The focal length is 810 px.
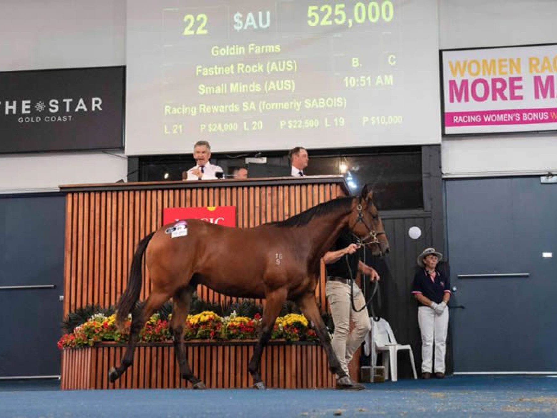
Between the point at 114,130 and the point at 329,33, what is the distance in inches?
137

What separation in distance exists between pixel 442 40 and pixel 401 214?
259 centimetres

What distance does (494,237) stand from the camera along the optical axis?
11.4 metres

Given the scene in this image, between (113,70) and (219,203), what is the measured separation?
4623mm

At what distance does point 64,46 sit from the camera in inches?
490

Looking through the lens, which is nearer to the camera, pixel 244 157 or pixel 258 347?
pixel 258 347

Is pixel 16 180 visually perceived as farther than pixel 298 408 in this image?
Yes

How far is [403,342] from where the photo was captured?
11.1 meters

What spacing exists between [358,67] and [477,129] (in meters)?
1.89

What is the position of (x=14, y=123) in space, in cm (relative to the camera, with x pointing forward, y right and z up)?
(1224, -400, 129)

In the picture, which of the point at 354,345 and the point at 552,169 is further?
the point at 552,169

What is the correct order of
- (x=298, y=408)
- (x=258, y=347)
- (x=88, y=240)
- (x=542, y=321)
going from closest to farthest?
(x=298, y=408) < (x=258, y=347) < (x=88, y=240) < (x=542, y=321)

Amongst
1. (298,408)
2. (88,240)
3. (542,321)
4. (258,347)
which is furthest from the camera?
(542,321)

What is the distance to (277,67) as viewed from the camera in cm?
1152

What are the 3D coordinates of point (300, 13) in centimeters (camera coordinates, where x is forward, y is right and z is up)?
(1161, 32, 281)

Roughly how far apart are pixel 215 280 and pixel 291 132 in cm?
457

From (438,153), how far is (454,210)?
877 millimetres

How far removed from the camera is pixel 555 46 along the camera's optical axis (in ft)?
37.3

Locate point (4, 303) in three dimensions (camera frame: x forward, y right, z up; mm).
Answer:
(11968, -4060, -1403)

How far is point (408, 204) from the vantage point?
1143cm

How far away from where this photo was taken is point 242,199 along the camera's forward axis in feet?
27.4

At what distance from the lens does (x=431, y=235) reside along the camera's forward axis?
11.3 meters

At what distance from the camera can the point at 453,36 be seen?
1164cm
